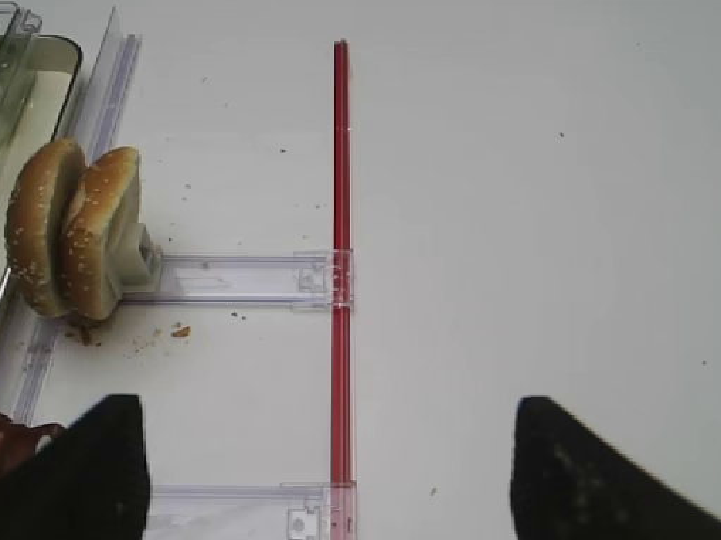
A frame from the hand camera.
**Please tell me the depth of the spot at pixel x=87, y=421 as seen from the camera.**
about 104 mm

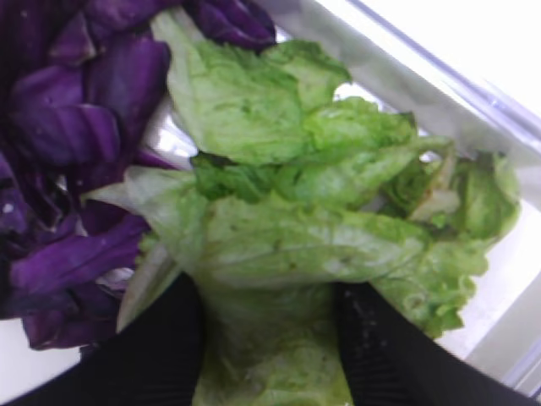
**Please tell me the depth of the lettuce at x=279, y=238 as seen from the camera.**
about 89 mm

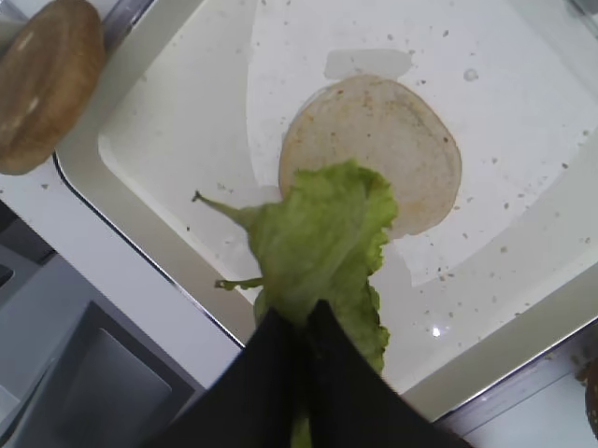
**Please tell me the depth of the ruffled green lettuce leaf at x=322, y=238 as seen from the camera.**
about 113 mm

